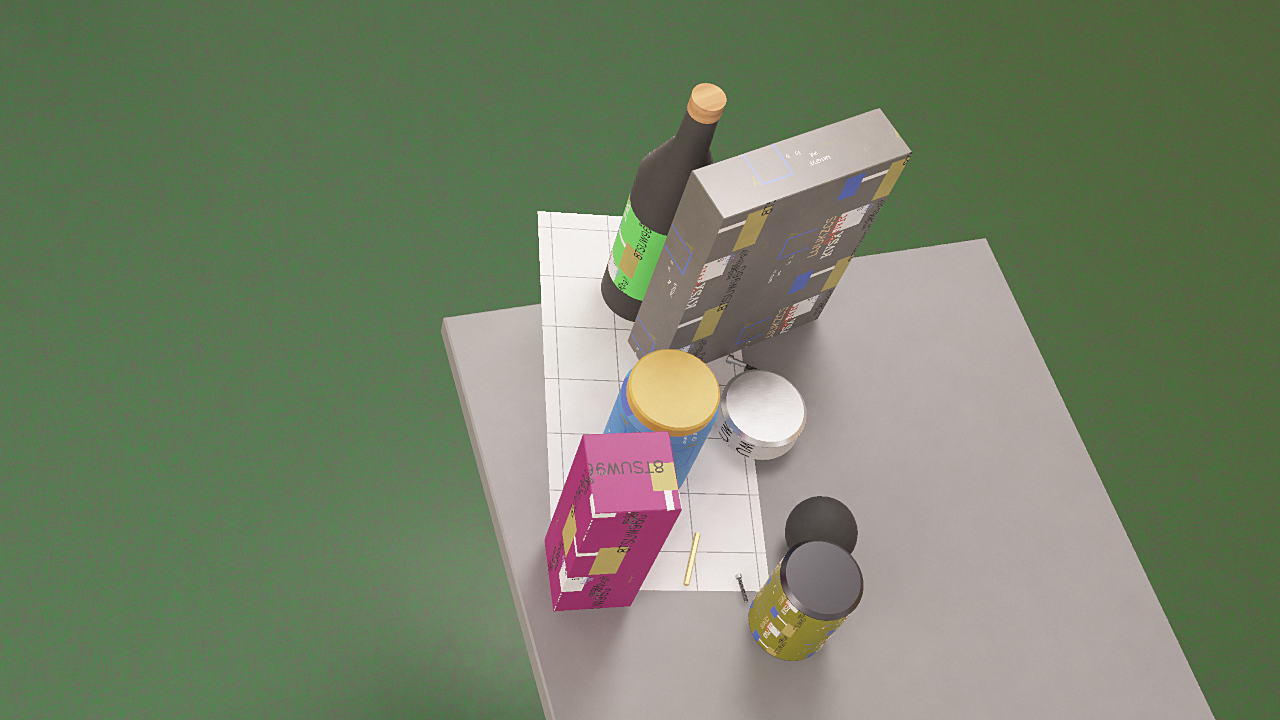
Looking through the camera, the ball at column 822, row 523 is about 1.35 m away.
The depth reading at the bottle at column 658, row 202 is 1.33 m.
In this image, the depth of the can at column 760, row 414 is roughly 1.43 m.
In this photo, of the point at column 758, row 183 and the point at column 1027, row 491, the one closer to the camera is the point at column 758, row 183.
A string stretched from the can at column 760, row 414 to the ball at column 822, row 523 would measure 0.13 m.
